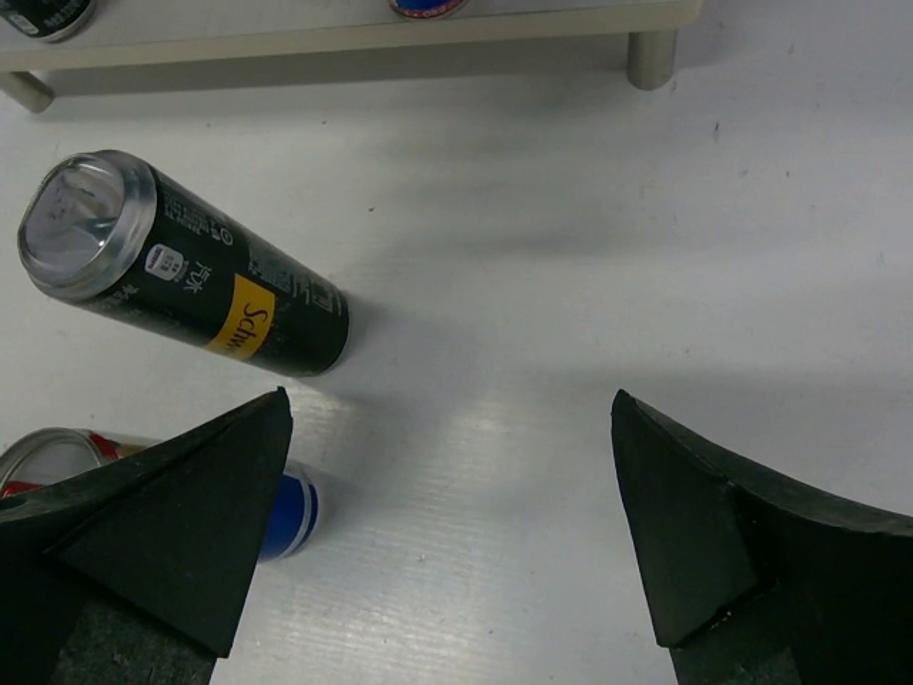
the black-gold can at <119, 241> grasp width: 0.051m
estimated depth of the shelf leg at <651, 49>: 0.283m
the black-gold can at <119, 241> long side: 0.143m
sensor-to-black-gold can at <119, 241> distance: 0.177m
